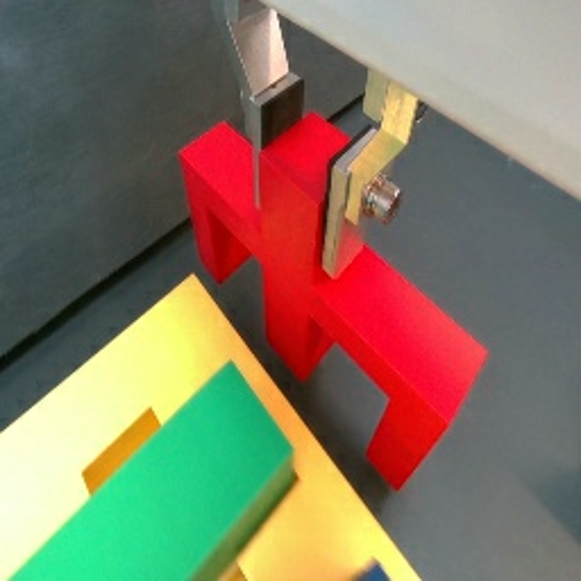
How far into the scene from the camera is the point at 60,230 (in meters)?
0.235

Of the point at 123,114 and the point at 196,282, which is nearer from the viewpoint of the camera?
the point at 196,282

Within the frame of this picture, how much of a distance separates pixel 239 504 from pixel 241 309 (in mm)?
142

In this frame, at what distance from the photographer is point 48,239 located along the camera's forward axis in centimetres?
23.2

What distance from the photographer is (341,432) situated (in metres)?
0.210

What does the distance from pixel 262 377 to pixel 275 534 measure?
0.165 feet

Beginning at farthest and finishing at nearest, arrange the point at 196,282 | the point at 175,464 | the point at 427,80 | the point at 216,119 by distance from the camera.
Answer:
the point at 216,119, the point at 196,282, the point at 175,464, the point at 427,80

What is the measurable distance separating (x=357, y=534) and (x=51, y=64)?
272mm

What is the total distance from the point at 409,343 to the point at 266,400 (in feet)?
0.212

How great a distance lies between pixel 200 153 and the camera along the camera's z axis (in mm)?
190

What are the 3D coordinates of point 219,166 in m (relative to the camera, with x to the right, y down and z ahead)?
(-0.034, -0.049, 0.185)

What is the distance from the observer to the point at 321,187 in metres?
0.128

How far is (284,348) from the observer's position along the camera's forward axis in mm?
205

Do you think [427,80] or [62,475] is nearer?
[427,80]

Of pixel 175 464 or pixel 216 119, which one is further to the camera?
pixel 216 119

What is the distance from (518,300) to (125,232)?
28.6 centimetres

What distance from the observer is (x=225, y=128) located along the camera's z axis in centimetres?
20.0

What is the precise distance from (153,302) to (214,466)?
0.154 m

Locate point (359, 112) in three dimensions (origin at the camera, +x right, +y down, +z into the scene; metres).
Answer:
(0.078, -0.139, 0.363)

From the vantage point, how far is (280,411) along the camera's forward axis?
158 millimetres

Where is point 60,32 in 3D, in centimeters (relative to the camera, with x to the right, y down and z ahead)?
(-14.7, -12.8, 23.1)

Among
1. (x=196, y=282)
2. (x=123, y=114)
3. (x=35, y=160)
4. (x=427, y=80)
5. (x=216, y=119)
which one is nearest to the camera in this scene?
(x=427, y=80)

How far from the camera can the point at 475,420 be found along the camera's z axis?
0.700 ft
